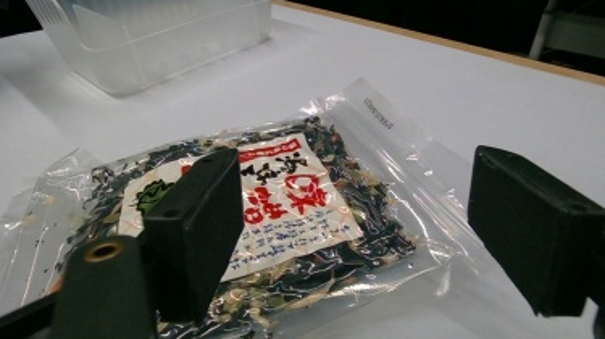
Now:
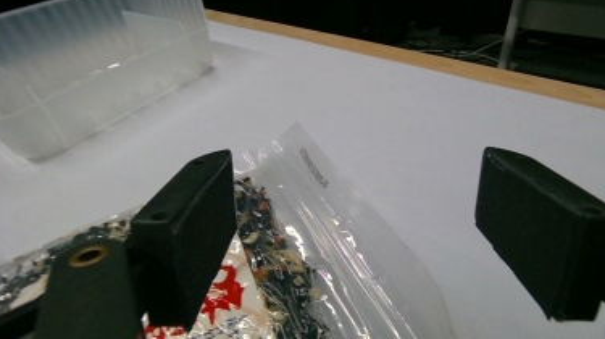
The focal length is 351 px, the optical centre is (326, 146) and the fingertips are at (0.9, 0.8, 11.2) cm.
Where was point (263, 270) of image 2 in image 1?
[342, 181]
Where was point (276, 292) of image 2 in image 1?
[356, 197]
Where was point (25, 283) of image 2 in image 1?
[129, 178]
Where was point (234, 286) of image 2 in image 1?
[318, 190]
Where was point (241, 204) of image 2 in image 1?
[314, 135]
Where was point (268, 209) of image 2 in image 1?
[340, 140]
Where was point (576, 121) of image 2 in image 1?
out of view
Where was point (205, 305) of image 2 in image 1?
[294, 202]
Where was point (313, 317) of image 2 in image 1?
[391, 216]
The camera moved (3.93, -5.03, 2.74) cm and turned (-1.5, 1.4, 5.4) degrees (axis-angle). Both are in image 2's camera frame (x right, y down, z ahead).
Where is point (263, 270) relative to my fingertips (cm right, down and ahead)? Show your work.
Same point in image 1: (342, 181)
Lens distortion: small
Without the rotation = (342, 181) rotated by (1.5, -1.4, -5.4) degrees = (336, 170)
Disparity in y = 170 - 270 = -100 px
Pixels from centre = 170 - 146 = 24 px
Depth = (focal length * move down - pixels from centre * move ahead) / disparity = (351 * (-5.03) - 24 * 2.74) / (-100) = (-1765.53 - 65.76) / (-100) = -1831.29 / (-100) = 18.3 cm
Right of the camera = (x - centre x) * depth / focal length = (263 - 326) * 18.3 / 351 = -3.3 cm
Down from the camera = (y - centre y) * depth / focal length = (270 - 146) * 18.3 / 351 = 6.5 cm
From the fingertips = (right, down, depth) - fingertips = (-3.3, 6.5, 18.3) - (0.9, 0.8, 11.2) = (-4.2, 5.7, 7.1) cm
Between the fingers? no
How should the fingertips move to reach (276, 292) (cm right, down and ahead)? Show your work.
Same point in image 1: (356, 197)
Lens distortion: small
Without the rotation = (356, 197) rotated by (1.5, -1.4, -5.4) degrees = (352, 185)
Disparity in y = 185 - 292 = -107 px
Pixels from centre = 185 - 146 = 39 px
Depth = (focal length * move down - pixels from centre * move ahead) / disparity = (351 * (-5.03) - 39 * 2.74) / (-107) = (-1765.53 - 106.86) / (-107) = -1872.39 / (-107) = 17.5 cm
Right of the camera = (x - centre x) * depth / focal length = (276 - 326) * 17.5 / 351 = -2.5 cm
Down from the camera = (y - centre y) * depth / focal length = (292 - 146) * 17.5 / 351 = 7.3 cm
From the fingertips = (right, down, depth) - fingertips = (-2.5, 7.3, 17.5) - (0.9, 0.8, 11.2) = (-3.4, 6.5, 6.3) cm
Between the fingers? no
